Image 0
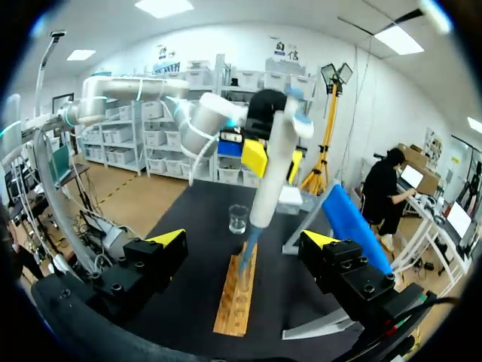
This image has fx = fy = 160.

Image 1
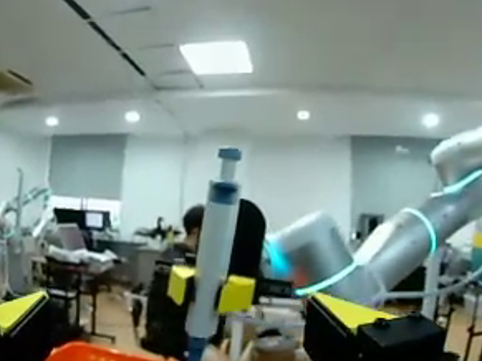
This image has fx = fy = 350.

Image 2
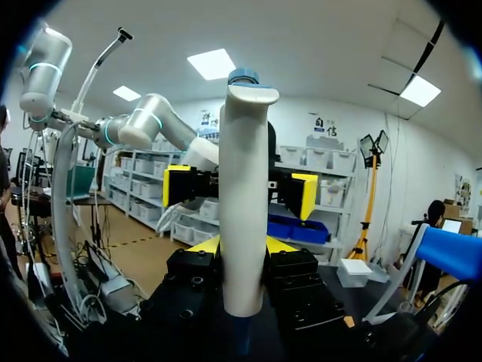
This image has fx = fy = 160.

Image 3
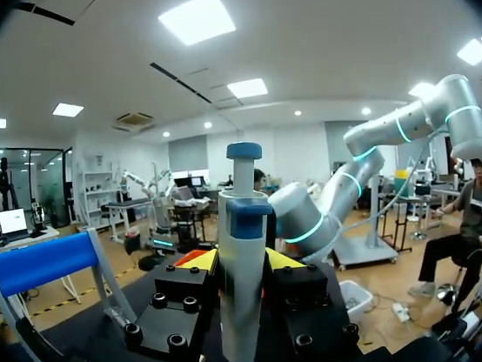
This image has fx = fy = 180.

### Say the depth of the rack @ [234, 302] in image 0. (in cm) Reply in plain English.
Somewhere near 24 cm.

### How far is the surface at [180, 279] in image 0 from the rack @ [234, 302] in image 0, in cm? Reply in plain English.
Best guess: 18 cm.

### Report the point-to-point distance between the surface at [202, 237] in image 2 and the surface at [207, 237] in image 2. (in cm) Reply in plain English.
8 cm or so.

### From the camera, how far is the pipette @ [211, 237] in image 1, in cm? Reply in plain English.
Around 25 cm.

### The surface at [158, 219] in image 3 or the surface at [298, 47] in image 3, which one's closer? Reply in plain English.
The surface at [298, 47] in image 3, it seems.

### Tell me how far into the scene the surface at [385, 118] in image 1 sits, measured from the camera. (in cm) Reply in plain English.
The depth is 451 cm.

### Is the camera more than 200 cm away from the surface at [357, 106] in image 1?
Yes.

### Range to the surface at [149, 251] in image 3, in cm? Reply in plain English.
Close to 255 cm.

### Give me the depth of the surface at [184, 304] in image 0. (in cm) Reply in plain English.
Roughly 27 cm.

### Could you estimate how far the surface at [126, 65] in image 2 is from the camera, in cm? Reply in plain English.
Approximately 172 cm.

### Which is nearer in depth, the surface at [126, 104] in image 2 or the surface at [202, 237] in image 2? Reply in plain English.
That would be the surface at [202, 237] in image 2.

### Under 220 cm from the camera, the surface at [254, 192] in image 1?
No.

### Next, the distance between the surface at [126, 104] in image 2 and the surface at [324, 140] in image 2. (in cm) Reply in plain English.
Straight line: 481 cm.

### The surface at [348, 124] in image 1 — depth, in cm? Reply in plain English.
Close to 492 cm.

